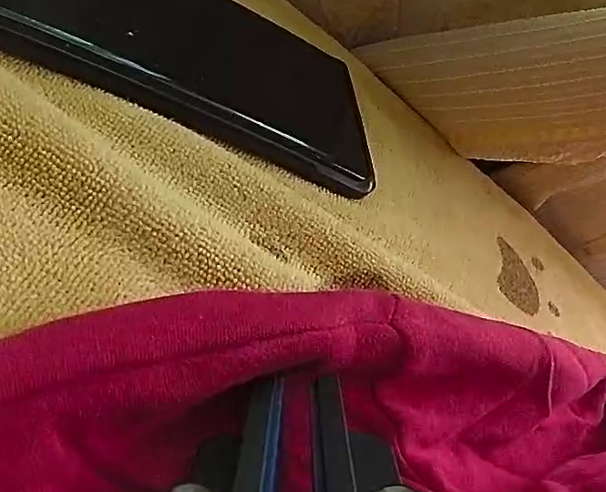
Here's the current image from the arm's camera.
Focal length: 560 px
[request] Between the surface at (35,325) and the surface at (449,75), what's the distance? Measure in centimeters.
[reply] 20.7 cm.
[request] Say whether the surface at (449,75) sits closer to the lens than the surface at (156,169) does. Yes or no?
[reply] No.
[request] the camera and the surface at (35,325) less than 19 cm apart? Yes or no?
[reply] Yes.
[request] Say the depth of the surface at (264,392). Measure in centimeters.
[reply] 10.7 cm.
[request] If you measured straight from the surface at (15,73) to the surface at (460,115) with a ruler, what would you get? Measure in centimeters.
[reply] 19.6 cm.
[request] Measure how far the surface at (264,392) and the surface at (385,73) are from each other. Measure in centimeters.
[reply] 19.4 cm.
